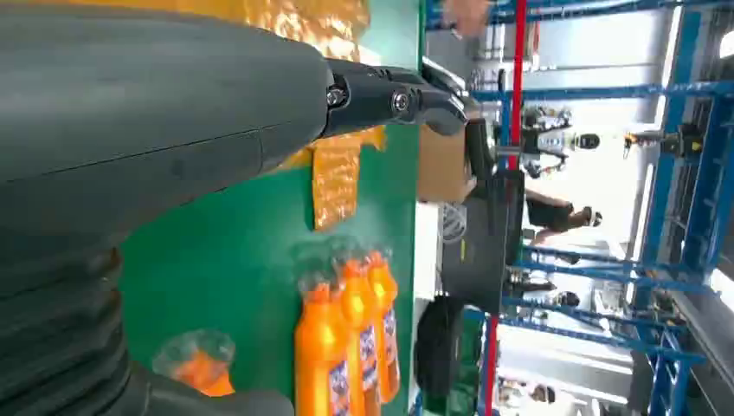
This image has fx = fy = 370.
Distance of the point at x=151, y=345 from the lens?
0.296 metres

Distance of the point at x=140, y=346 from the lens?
0.286 metres

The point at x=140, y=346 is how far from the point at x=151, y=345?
0.011 metres

